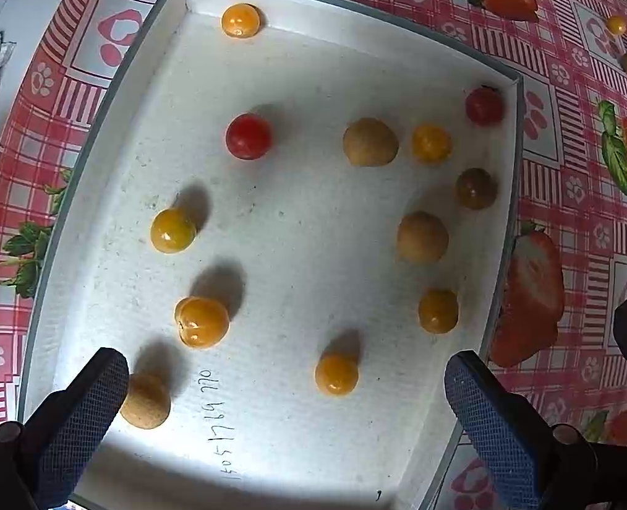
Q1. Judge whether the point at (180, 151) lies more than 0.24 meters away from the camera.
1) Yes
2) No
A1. 2

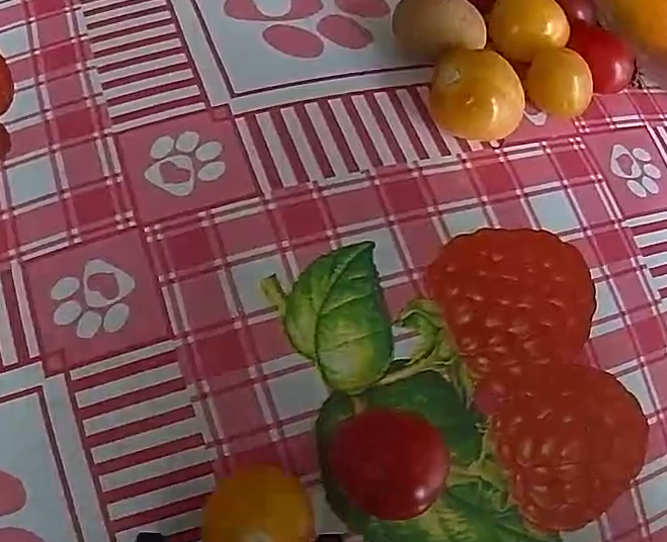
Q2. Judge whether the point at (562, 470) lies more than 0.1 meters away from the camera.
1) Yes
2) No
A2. 1

